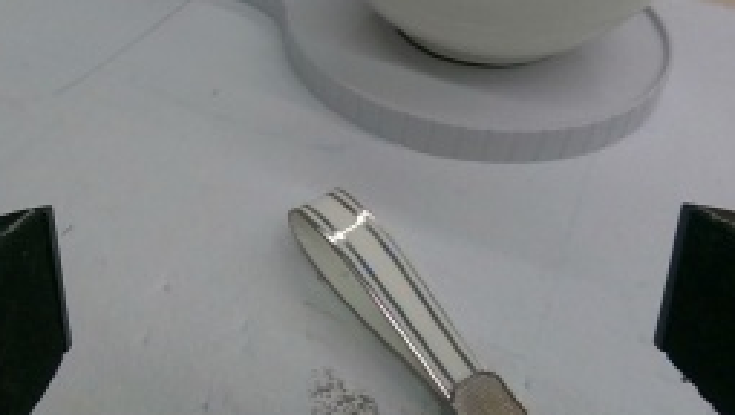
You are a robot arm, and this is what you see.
**Point to a white key strap.**
x=390, y=286

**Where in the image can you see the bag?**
no bag visible

